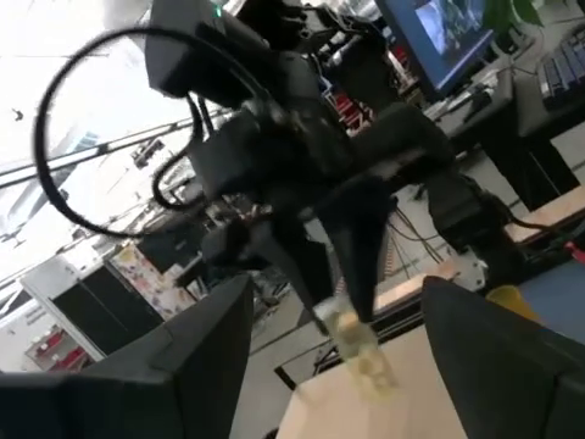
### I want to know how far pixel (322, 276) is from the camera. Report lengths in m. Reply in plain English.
Pixel (322, 276) appears at a camera distance of 0.271 metres.

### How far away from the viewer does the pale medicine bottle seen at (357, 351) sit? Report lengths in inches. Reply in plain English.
The pale medicine bottle seen at (357, 351) is at a depth of 9.3 inches.

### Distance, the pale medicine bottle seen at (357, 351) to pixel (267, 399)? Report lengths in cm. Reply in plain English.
The pale medicine bottle seen at (357, 351) and pixel (267, 399) are 269.9 centimetres apart.

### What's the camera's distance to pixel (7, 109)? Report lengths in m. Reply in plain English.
From the viewpoint of this photo, pixel (7, 109) is 3.249 metres away.

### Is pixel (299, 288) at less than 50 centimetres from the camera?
yes

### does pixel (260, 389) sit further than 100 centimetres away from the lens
yes

